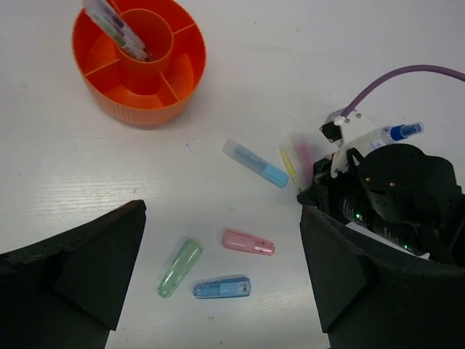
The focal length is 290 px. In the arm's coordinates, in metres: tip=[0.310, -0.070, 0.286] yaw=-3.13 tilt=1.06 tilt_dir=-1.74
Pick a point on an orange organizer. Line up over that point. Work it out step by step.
Orange organizer: at (137, 64)
Going straight down, the gripper lands at: (168, 215)
Gap right in the picture ≈ -0.051 m
Gap up in the picture ≈ 0.157 m
Picture right, in the arm's axes = (cos(yaw), sin(yaw)) = (cos(-3.13), sin(-3.13)) = (-1.000, -0.012)
Picture up, in the arm's axes = (-sin(yaw), cos(yaw)) = (0.012, -1.000)
Move = gap right × picture right + gap up × picture up = -0.051 × (-1.000, -0.012) + 0.157 × (0.012, -1.000) = (0.053, -0.156) m
Target = tip + move = (0.310, -0.070) + (0.053, -0.156) = (0.363, -0.226) m
Distance to move = √(0.053² + (-0.156)²) = 0.165 m
Lined up to begin with (within 0.02 m)? 0.165 ≥ 0.02, so no
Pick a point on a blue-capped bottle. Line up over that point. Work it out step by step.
Blue-capped bottle: at (399, 132)
Going straight down, the gripper lands at: (168, 215)
Gap right in the picture ≈ 0.322 m
Gap up in the picture ≈ 0.126 m
Picture right, in the arm's axes = (cos(yaw), sin(yaw)) = (cos(-3.13), sin(-3.13)) = (-1.000, -0.012)
Picture up, in the arm's axes = (-sin(yaw), cos(yaw)) = (0.012, -1.000)
Move = gap right × picture right + gap up × picture up = 0.322 × (-1.000, -0.012) + 0.126 × (0.012, -1.000) = (-0.320, -0.130) m
Target = tip + move = (0.310, -0.070) + (-0.320, -0.130) = (-0.010, -0.200) m
Distance to move = √((-0.320)² + (-0.130)²) = 0.345 m
Lined up to begin with (within 0.02 m)? 0.345 ≥ 0.02, so no
